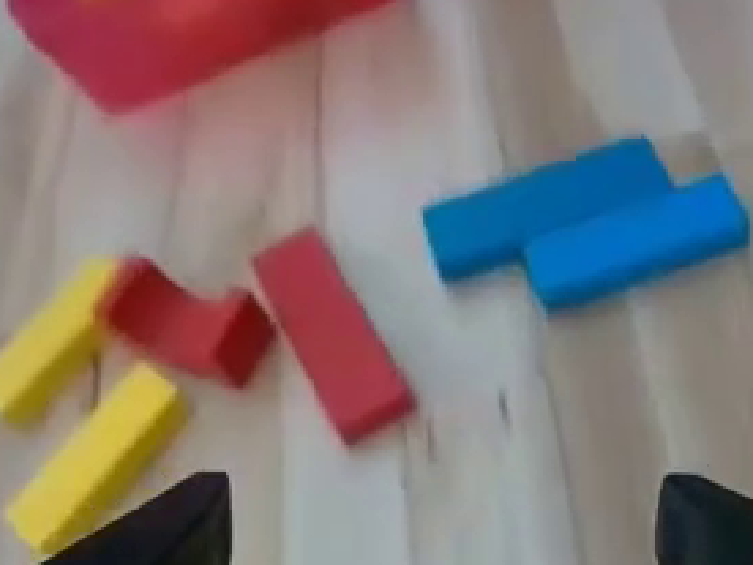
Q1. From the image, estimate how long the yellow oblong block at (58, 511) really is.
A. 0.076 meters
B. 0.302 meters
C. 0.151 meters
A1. A. 0.076 meters

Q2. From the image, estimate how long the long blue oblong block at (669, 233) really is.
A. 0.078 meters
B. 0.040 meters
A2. A. 0.078 meters

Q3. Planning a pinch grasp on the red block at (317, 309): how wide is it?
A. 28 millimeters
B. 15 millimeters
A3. A. 28 millimeters

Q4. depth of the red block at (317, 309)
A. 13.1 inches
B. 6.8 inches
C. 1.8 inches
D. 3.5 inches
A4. A. 13.1 inches

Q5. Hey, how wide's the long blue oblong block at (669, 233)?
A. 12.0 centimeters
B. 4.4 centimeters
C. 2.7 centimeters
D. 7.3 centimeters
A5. C. 2.7 centimeters

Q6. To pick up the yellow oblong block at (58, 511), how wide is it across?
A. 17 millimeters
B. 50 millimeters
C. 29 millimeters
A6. C. 29 millimeters

